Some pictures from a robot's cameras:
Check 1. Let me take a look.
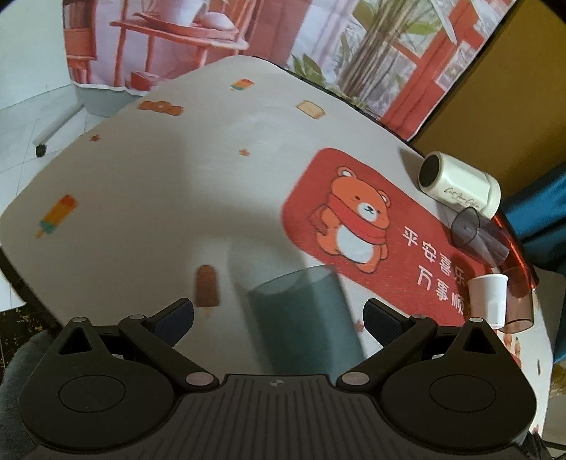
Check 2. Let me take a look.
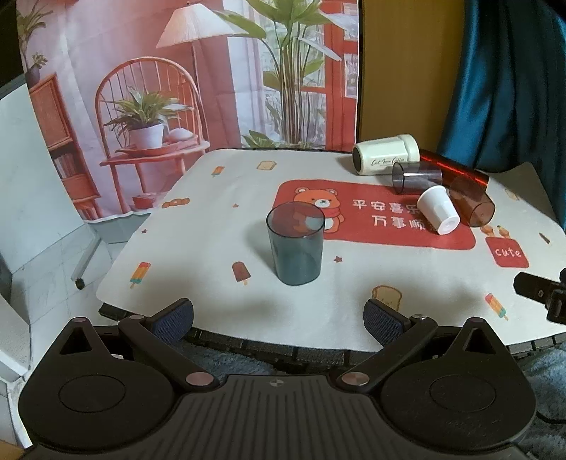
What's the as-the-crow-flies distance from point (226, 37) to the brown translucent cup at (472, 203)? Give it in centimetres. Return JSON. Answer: {"value_cm": 74.2}
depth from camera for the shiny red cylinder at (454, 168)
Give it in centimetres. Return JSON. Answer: {"value_cm": 45.8}
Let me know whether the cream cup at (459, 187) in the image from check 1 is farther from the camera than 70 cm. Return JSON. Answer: {"value": false}
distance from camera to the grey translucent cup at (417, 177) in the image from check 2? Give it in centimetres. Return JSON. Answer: {"value_cm": 44.7}
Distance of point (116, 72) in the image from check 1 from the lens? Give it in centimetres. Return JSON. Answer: {"value_cm": 63.1}
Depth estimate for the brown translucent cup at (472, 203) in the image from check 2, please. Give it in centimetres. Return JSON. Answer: {"value_cm": 38.2}
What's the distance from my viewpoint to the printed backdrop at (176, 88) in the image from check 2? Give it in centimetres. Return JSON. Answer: {"value_cm": 68.4}
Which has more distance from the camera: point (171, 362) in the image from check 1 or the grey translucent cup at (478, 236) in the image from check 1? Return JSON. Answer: {"value": "grey translucent cup at (478, 236) in the image from check 1"}
